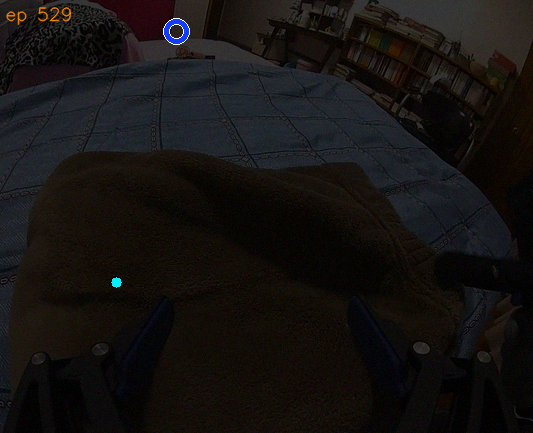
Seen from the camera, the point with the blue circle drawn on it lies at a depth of 2589 mm.
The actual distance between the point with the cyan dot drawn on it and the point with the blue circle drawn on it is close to 3831 mm.
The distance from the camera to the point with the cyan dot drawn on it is 105 mm.
